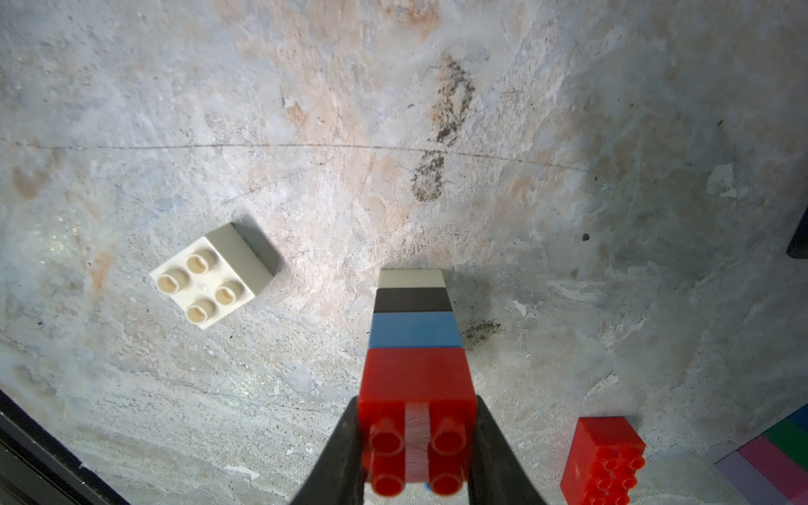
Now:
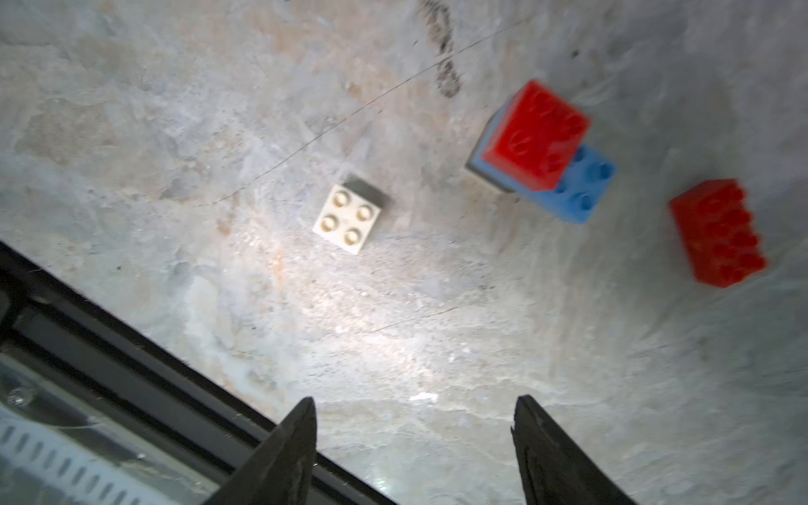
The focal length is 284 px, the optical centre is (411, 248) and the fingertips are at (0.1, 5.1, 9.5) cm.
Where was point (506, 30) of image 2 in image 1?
[528, 164]
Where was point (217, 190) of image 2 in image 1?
[27, 129]
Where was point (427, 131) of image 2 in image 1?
[372, 222]
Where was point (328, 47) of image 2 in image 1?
[283, 31]
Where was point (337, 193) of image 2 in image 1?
[199, 254]
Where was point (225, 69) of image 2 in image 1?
out of view
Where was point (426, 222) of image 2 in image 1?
[323, 317]
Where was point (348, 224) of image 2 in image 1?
[203, 291]
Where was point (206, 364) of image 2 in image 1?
out of view
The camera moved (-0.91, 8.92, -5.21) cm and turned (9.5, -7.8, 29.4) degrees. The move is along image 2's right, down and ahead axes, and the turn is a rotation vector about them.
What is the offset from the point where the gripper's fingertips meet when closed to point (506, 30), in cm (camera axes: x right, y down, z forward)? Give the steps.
Match in image 1: (528, 164)
Lens distortion: small, but non-square pixels can throw off triangulation
Estimated depth ≈ 18.4 cm
Right of the camera ≈ 6.1 cm
Down from the camera ≈ -13.2 cm
Offset = (right, down, depth) − fingertips = (6.1, -13.2, 18.4) − (0.1, 5.1, 9.5) = (6.0, -18.3, 8.9) cm
Between the fingers? no
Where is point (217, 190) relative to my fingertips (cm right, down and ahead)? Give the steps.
Match in image 1: (27, 129)
Lens distortion: small
With the camera's turn undone = (27, 129) rotated by (-9.5, 7.8, -29.4) degrees = (122, 354)
Shift in y = 354 − 190 = 164 px
Pixels from centre = 354 − 248 = 106 px
Depth = (focal length × move down − pixels from centre × move ahead) ÷ shift = (284 × 8.92 − 106 × (-5.21)) ÷ 164 = (2533.28 − (-552.26)) ÷ 164 = 3085.54 ÷ 164 = 18.8 cm
Right of the camera ≈ -12.9 cm
Down from the camera ≈ -3.6 cm
Offset = (right, down, depth) − fingertips = (-12.9, -3.6, 18.8) − (0.1, 5.1, 9.5) = (-13.0, -8.7, 9.3) cm
Between the fingers? no
